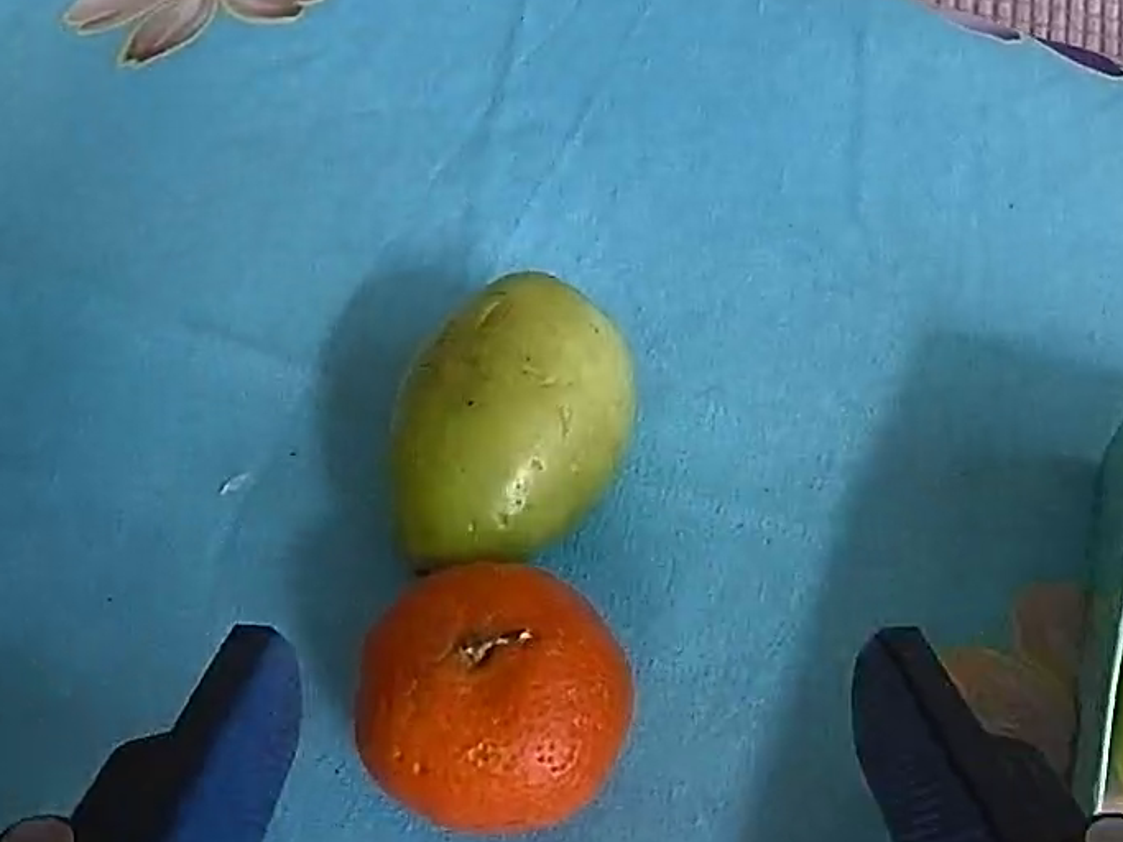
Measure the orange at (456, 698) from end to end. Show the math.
Physical size ≈ 3.6 cm
Endpoints: (357, 698), (632, 698)
Size in pixels = 632 - 357 = 275 px
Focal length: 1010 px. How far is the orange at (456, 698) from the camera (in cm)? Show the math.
Distance from the camera = focal length × physical size / size in pixels = 1010 × 3.6 / 275 = 13.2 cm
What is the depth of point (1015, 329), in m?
0.189
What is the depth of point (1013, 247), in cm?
20.2
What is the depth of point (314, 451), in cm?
17.6
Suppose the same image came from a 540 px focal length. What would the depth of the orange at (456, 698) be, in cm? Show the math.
Distance from the camera = focal length × physical size / size in pixels = 540 × 3.6 / 275 = 7.1 cm
